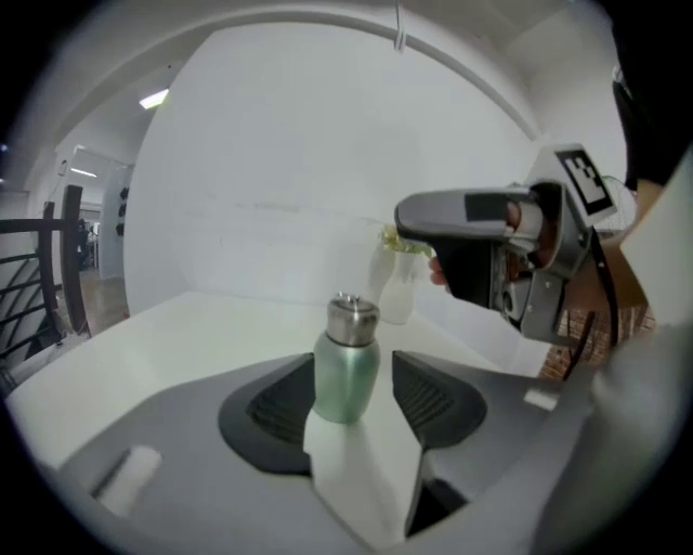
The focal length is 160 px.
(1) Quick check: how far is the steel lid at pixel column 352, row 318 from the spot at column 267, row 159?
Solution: 21.3 inches
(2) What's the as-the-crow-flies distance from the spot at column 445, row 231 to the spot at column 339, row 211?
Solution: 16.8 inches
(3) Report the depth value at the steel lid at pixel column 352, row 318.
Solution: 5.2 inches
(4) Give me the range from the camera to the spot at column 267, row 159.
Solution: 16.1 inches
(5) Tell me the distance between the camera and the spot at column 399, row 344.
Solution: 14.1 inches
